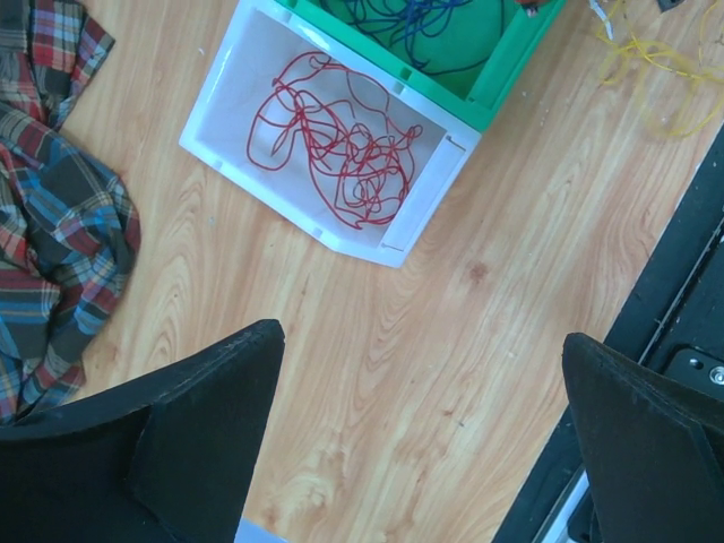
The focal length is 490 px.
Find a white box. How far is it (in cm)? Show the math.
Location: (268, 36)
Endpoints: (211, 67), (435, 209)
Size in the image = sqrt((435 - 211)**2 + (209 - 67)**2) = 265 px
Physical size ~ 18.4 cm
Distance from the camera = focal length * physical size / size in the image = 490 * 18.4 / 265 = 34.0 cm
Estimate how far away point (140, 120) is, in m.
0.441
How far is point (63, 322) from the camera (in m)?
0.476
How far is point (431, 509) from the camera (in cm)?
46.1
